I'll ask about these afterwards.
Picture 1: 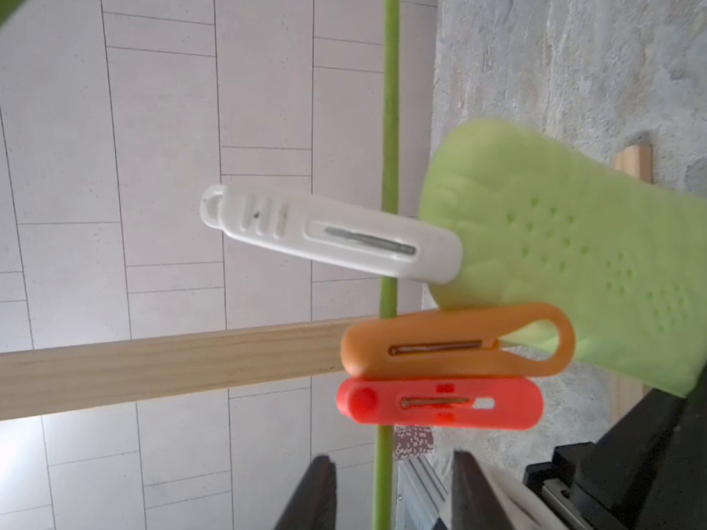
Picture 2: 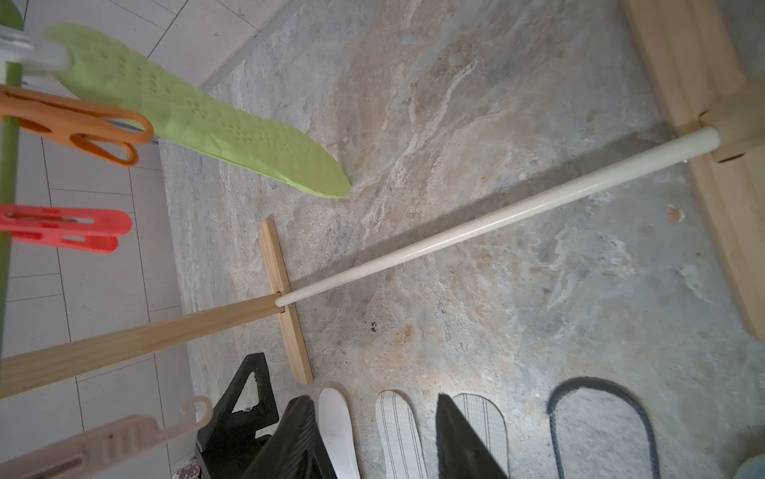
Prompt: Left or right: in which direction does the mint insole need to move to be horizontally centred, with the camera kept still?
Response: right

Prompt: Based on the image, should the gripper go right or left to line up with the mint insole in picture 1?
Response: right

